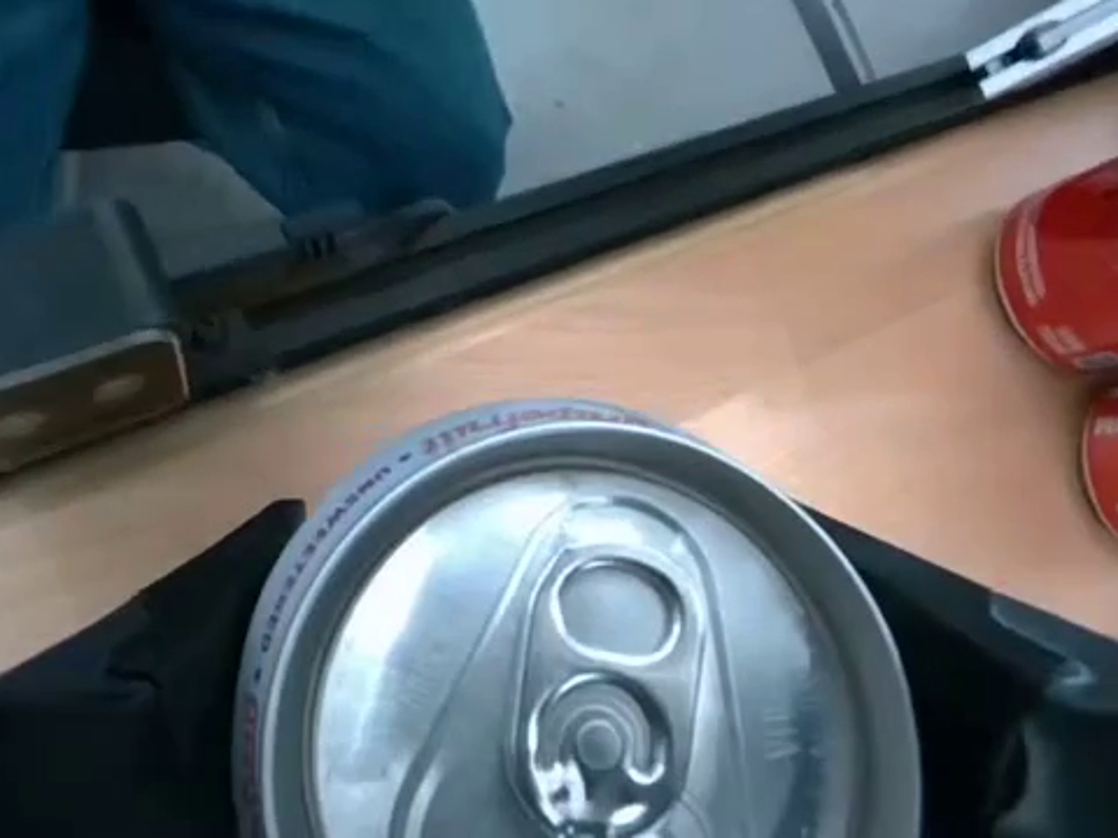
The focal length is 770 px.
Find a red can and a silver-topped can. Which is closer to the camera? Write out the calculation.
Red can: pixel (1105, 240), depth ≈ 23.1 cm
Silver-topped can: pixel (571, 650), depth ≈ 6.8 cm
Compare the depths: 6.8 < 23.1
Answer: silver-topped can
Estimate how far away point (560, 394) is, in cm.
20.3
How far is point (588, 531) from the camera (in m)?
0.072
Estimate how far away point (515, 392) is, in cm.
19.9
